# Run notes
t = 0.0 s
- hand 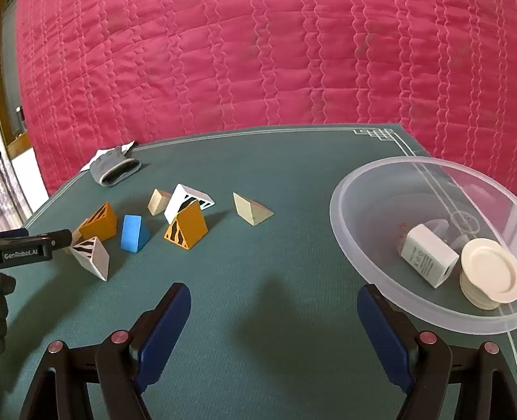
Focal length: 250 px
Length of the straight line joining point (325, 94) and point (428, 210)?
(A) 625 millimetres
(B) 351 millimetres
B
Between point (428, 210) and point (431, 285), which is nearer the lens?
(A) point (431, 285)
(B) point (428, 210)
A
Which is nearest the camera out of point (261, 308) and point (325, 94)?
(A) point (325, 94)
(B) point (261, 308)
B
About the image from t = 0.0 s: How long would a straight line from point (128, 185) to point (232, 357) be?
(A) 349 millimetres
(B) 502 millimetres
A
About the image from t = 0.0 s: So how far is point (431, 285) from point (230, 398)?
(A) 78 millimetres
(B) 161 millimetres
B
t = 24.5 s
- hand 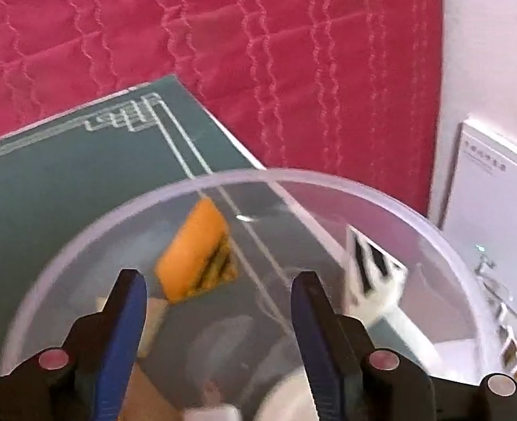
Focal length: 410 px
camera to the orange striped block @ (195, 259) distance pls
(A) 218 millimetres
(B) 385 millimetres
A
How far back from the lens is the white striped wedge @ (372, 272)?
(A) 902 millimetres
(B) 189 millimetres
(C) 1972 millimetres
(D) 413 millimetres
B
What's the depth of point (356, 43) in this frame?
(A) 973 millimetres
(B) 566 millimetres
B
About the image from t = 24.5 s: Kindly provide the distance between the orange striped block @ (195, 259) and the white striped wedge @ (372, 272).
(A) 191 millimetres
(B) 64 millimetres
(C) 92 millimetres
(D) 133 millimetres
C
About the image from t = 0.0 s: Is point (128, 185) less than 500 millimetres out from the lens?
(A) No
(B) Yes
B
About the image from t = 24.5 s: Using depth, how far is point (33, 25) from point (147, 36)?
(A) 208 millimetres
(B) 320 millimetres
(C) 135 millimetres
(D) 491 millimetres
C
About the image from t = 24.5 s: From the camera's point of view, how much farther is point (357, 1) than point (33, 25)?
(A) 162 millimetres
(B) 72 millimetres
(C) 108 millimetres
A
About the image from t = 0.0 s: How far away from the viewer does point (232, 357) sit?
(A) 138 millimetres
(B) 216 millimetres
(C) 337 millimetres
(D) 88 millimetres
A
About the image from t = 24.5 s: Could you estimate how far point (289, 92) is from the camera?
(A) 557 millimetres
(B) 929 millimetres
A
